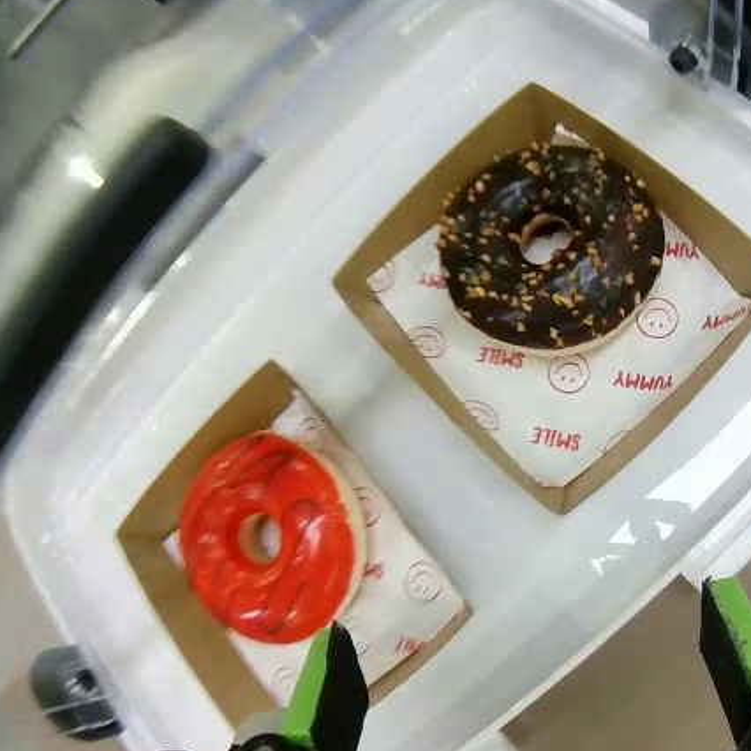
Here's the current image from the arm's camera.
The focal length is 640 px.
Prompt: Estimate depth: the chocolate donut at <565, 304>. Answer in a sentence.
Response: The chocolate donut at <565, 304> lies at roughly 9.2 inches from the camera.

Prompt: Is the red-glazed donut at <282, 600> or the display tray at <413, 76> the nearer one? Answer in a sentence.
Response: Between the display tray at <413, 76> and the red-glazed donut at <282, 600>, the nearer to the camera turns out to be the red-glazed donut.

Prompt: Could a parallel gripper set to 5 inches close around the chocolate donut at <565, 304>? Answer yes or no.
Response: Yes.

